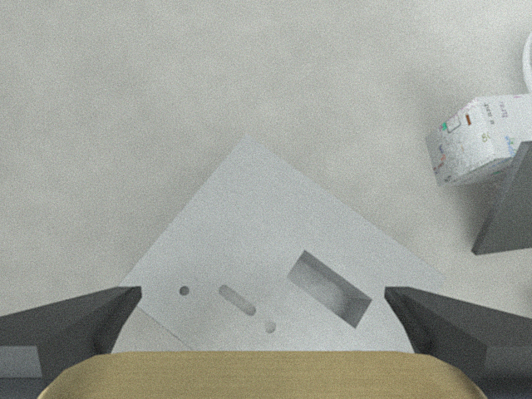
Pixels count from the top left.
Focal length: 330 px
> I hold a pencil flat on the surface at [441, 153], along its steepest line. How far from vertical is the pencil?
About 0°
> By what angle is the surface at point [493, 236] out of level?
About 49°
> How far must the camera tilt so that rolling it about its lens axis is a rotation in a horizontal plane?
About 17°
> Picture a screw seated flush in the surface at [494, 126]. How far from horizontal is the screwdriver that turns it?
About 90°
